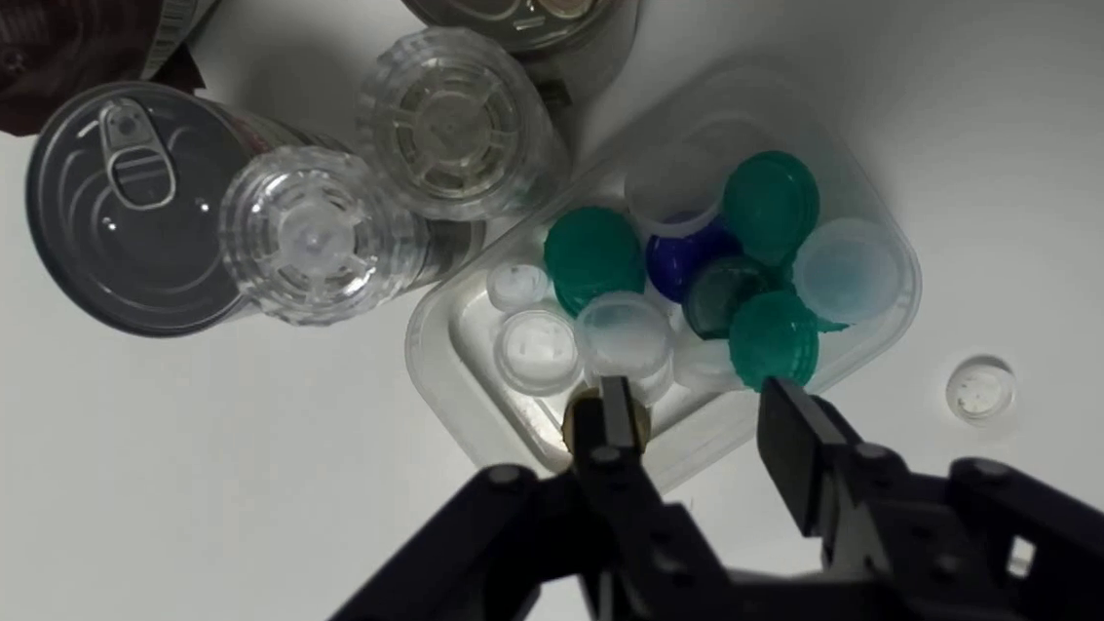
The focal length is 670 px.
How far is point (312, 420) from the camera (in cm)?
32.1
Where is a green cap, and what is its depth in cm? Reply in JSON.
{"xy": [770, 189], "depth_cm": 27.1}
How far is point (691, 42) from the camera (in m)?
0.279
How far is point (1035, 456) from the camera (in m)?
0.300
